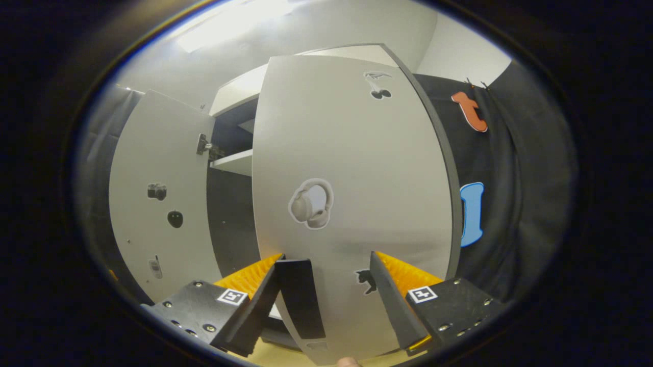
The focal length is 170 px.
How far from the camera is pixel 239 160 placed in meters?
0.338

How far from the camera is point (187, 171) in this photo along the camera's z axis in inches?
10.34

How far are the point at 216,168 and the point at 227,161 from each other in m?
0.060

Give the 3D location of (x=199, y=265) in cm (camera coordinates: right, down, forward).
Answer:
(-27.6, 19.5, 23.6)

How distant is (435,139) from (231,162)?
0.419 metres

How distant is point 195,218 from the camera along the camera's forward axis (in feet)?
0.883

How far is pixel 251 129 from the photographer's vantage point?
0.484 meters

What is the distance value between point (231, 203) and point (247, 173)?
0.122m

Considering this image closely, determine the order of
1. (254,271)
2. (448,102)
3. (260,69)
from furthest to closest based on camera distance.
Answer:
(448,102), (260,69), (254,271)

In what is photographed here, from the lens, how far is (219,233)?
1.091 feet

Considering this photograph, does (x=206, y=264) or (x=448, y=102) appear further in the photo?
(x=448, y=102)

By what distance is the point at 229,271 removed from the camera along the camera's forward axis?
1.036 feet

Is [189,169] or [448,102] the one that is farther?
[448,102]

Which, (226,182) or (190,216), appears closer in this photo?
(190,216)

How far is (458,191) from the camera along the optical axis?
17.8 cm

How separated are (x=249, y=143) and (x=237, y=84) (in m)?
0.242

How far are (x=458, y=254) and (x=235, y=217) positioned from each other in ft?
1.697

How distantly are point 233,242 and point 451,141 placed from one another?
0.869 metres

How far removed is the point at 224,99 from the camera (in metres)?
0.337

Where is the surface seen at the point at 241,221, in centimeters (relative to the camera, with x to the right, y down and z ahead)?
(-25.4, 11.9, 43.1)

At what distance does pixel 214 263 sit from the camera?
0.281 meters

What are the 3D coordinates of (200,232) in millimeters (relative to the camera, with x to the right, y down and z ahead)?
(-282, 115, 274)

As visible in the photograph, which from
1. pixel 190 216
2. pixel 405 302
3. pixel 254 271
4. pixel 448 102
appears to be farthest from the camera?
pixel 448 102
